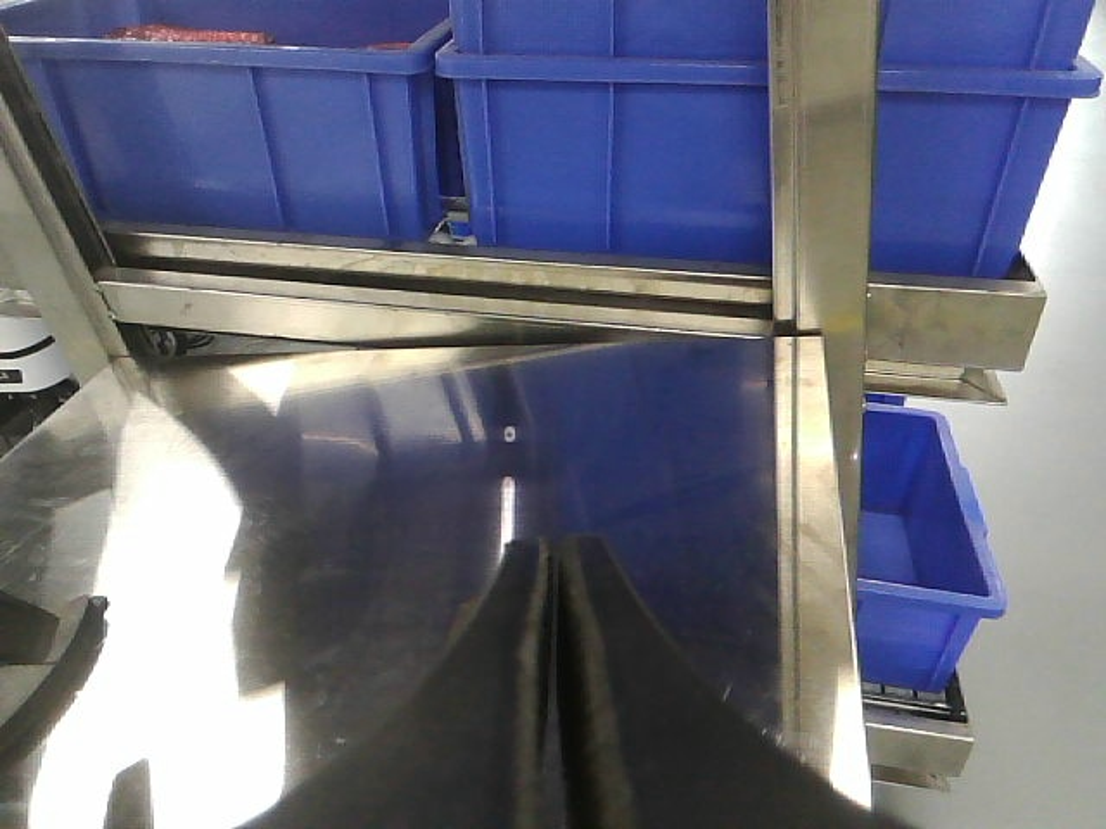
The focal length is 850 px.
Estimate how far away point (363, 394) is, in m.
0.659
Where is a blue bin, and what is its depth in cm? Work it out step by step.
Location: (935, 544)
Edges: (931, 413), (931, 689)
Span in pixels = 689 − 413 = 276 px
Real span ≈ 37.8 cm
Depth = focal length × real span ÷ span in pixels = 850 × 37.8 ÷ 276 = 116.4 cm
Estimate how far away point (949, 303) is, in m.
0.652
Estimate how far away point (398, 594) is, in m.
0.471
